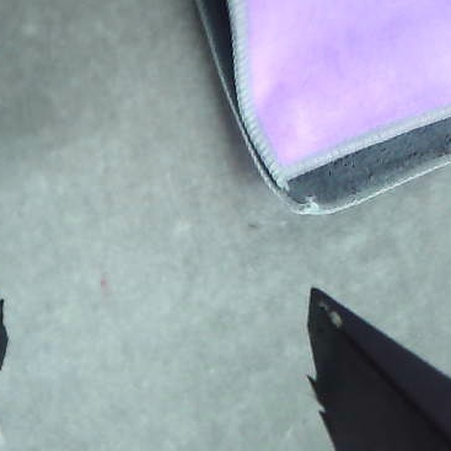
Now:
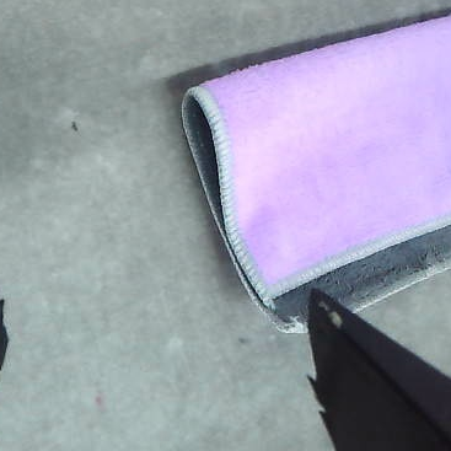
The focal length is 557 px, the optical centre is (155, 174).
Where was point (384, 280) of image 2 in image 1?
[405, 164]
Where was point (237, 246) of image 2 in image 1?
[251, 124]
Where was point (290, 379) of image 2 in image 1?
[301, 264]
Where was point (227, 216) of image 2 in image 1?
[241, 91]
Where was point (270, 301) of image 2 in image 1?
[285, 183]
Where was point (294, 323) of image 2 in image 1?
[309, 204]
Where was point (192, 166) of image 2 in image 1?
[202, 37]
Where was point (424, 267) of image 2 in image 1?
[448, 151]
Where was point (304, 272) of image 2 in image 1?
[321, 154]
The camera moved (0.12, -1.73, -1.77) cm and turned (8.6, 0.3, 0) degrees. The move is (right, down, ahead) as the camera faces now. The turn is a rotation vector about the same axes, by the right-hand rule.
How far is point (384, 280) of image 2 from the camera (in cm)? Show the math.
Match in image 1: (405, 164)
Lens distortion: small
With the camera's turn undone = (405, 164) rotated by (-8.6, -0.3, 0) degrees = (404, 248)
Parallax in y = 248 − 280 = -32 px
Pixels from centre = 248 − 174 = 74 px
Depth = (focal length × move down − pixels from centre × move ahead) ÷ parallax = (557 × (-1.73) − 74 × (-1.77)) ÷ (-32) = (-963.61 − (-130.98)) ÷ (-32) = -832.63 ÷ (-32) = 26.0 cm
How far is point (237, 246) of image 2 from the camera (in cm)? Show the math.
Match in image 1: (251, 124)
Lens distortion: small
With the camera's turn undone = (251, 124) rotated by (-8.6, -0.3, 0) degrees = (248, 208)
Parallax in y = 208 − 246 = -38 px
Pixels from centre = 208 − 174 = 34 px
Depth = (focal length × move down − pixels from centre × move ahead) ÷ parallax = (557 × (-1.73) − 34 × (-1.77)) ÷ (-38) = (-963.61 − (-60.18)) ÷ (-38) = -903.43 ÷ (-38) = 23.8 cm
